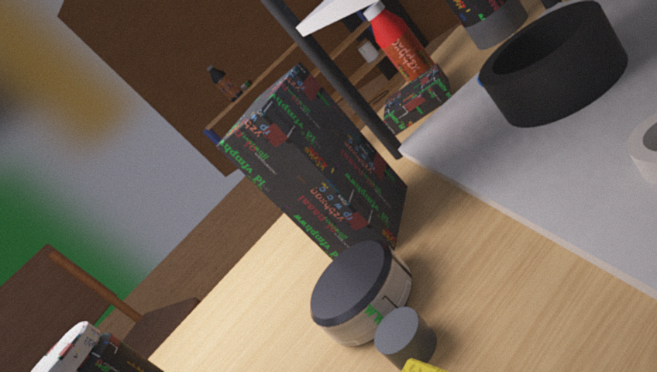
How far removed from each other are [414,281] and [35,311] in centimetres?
138.3

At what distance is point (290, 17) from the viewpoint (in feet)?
1.52

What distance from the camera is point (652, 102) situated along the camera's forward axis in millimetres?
286

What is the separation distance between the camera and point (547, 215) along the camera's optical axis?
0.28 m

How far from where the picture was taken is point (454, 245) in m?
0.34

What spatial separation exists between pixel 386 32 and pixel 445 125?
0.720 ft

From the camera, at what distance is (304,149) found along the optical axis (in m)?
0.35

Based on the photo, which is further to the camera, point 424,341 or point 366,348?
point 366,348

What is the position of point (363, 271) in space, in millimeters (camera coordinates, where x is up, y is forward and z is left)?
(-67, 334, -27)

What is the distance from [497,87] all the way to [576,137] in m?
0.07

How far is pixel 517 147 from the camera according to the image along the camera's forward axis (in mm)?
355

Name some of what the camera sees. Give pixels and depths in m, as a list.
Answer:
- cylinder (405, 337): 0.272 m
- box (417, 99): 0.566 m
- bottle (398, 42): 0.632 m

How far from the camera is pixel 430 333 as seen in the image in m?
0.28

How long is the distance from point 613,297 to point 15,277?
154.1 cm

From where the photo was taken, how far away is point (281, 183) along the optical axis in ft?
1.23

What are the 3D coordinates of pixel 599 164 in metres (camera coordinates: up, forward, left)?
(0.014, 0.279, -0.176)

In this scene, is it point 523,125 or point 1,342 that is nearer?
point 523,125

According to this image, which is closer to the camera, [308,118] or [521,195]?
[521,195]
